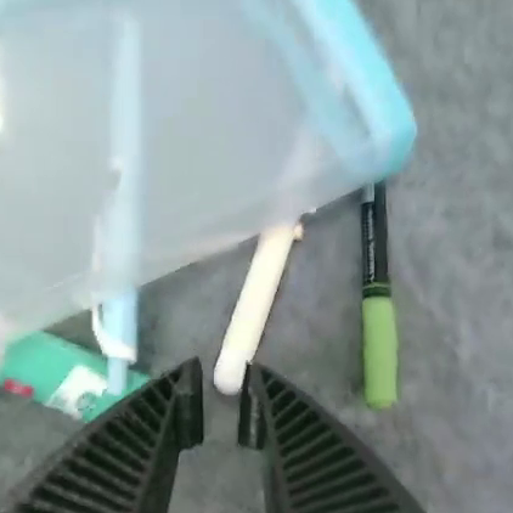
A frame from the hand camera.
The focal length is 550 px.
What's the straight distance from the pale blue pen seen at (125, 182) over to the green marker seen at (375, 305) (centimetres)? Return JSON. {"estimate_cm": 10.3}
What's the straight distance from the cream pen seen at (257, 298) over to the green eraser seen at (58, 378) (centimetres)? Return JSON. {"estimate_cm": 7.2}
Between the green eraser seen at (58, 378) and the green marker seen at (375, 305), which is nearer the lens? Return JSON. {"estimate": "green eraser"}
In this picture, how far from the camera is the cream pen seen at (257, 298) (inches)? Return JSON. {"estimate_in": 7.8}
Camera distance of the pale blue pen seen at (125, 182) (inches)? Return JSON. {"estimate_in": 7.7}
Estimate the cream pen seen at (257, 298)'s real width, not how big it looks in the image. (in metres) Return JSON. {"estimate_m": 0.012}
